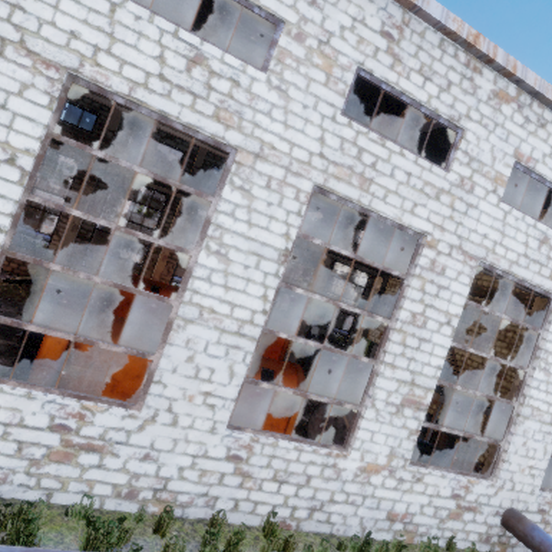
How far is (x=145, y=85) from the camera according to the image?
8.01 meters

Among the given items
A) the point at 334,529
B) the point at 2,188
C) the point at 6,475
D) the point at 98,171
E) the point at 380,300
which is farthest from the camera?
the point at 380,300

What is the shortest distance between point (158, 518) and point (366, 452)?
4.42 m

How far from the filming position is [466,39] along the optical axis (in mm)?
9253

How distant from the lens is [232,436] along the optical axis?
9.17m

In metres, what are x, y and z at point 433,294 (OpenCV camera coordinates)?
(3.63, 0.42, 10.10)

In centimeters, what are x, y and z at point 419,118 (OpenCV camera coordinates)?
(434, -471, 1325)

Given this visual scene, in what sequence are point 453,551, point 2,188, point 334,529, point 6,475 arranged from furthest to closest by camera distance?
point 453,551
point 334,529
point 6,475
point 2,188

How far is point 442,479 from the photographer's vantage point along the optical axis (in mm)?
10779

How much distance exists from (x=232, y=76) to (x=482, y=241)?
657 cm

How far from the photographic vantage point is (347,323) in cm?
5166

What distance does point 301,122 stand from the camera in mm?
8808

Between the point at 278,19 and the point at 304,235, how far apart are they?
4.05m

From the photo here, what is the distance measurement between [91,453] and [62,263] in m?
17.8

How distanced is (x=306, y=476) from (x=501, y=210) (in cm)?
751

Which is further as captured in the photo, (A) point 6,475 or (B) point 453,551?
(B) point 453,551

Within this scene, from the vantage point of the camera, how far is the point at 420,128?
13.3 meters

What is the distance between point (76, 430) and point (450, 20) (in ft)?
35.0

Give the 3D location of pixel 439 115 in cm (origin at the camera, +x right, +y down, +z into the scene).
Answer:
(362, -352, 966)

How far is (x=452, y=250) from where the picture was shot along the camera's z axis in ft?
33.2

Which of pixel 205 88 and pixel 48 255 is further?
pixel 48 255

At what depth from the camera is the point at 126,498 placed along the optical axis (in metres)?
8.74

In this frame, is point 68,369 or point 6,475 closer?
point 6,475
